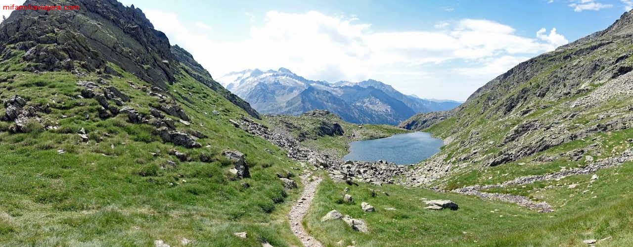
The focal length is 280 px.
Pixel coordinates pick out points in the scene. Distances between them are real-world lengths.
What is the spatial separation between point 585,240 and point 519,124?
7069 cm

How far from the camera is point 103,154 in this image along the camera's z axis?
31172mm

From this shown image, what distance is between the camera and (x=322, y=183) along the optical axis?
42.8 metres

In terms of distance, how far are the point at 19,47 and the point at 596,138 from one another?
107 metres

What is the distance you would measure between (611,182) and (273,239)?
126 feet

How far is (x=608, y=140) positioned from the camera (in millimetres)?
43188

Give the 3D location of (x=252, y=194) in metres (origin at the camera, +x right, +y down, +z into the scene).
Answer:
(-7.37, 8.14, 32.56)

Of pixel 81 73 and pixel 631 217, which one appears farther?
pixel 81 73

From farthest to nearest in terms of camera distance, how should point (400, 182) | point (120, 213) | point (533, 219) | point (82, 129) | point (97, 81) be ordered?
point (400, 182) > point (97, 81) > point (82, 129) > point (533, 219) > point (120, 213)

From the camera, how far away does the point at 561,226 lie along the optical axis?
1727 centimetres

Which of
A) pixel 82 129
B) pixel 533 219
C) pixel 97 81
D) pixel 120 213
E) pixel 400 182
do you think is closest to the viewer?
pixel 120 213

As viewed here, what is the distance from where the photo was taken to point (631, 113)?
1871 inches

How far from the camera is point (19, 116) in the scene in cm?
3362

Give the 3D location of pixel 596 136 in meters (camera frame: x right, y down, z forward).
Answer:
(45.33, 2.16, 45.88)

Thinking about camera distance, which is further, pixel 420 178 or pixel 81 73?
pixel 420 178

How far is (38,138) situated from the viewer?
102 ft

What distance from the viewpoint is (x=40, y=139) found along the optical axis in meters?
30.9

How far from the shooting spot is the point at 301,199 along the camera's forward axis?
36.3 meters

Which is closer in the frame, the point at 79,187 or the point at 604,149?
the point at 79,187

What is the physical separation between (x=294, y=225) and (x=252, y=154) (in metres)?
25.7

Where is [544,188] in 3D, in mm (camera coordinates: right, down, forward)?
(31255, 8959, 38844)

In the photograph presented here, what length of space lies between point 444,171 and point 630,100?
36.8 m

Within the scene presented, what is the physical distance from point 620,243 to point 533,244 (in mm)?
3553
